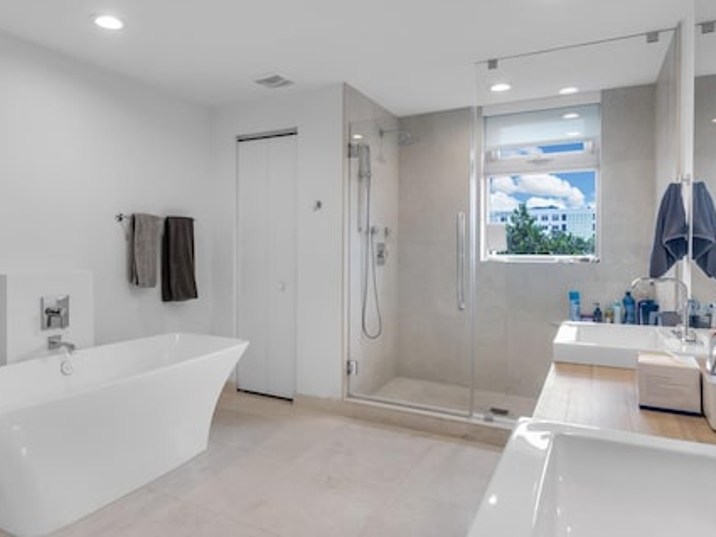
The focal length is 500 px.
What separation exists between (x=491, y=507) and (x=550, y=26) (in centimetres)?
284

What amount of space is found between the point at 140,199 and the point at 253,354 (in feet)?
5.33

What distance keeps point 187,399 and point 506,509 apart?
2.34 metres

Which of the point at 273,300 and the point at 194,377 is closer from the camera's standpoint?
the point at 194,377

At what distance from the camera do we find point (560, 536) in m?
1.06

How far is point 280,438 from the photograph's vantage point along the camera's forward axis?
342cm

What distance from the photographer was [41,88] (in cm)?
290

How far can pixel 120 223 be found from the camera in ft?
11.5

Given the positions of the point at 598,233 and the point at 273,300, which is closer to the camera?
the point at 598,233

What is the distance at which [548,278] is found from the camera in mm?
3823

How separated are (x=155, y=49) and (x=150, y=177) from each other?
106 centimetres

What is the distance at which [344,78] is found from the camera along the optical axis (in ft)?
12.1

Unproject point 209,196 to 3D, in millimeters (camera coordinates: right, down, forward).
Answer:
(-1345, -653, 4353)

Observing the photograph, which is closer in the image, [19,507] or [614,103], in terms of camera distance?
[19,507]

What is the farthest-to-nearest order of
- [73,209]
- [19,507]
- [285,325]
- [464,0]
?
[285,325] → [73,209] → [464,0] → [19,507]

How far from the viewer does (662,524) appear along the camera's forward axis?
112 centimetres

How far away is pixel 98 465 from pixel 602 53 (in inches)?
146

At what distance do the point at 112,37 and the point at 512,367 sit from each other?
11.7 feet

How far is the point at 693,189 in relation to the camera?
7.25ft

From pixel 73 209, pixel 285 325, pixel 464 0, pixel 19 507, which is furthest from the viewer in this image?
pixel 285 325

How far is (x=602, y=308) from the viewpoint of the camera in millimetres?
3570

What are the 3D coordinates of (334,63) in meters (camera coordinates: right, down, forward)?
(-0.17, -1.41, 3.37)

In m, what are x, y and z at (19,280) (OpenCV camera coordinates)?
(-1.96, 0.07, 2.70)
